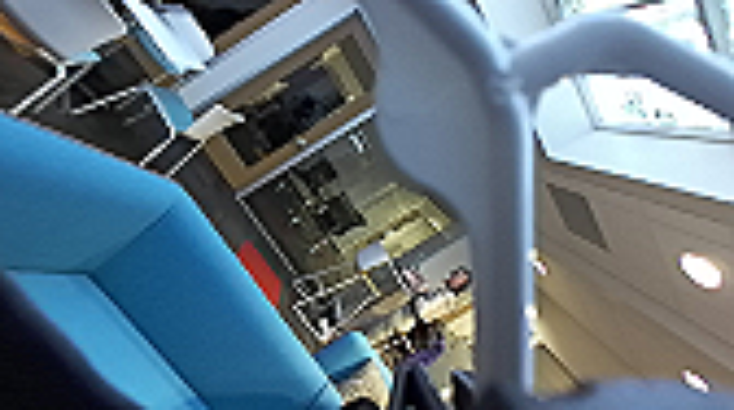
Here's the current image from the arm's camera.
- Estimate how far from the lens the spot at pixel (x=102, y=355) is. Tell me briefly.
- The spot at pixel (x=102, y=355) lies at roughly 102 centimeters from the camera.
